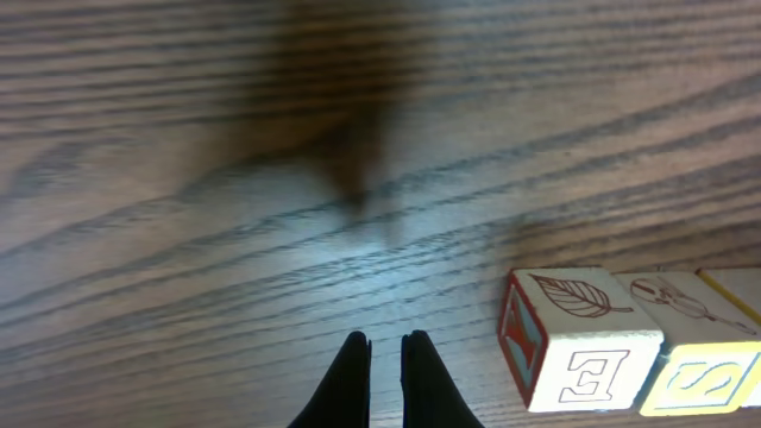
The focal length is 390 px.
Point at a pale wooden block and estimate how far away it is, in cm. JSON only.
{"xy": [579, 337], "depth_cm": 9.7}
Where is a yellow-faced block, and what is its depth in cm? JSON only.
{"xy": [709, 376], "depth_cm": 10.5}
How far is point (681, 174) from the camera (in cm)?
10.9
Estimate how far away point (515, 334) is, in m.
0.12
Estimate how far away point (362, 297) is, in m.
0.12
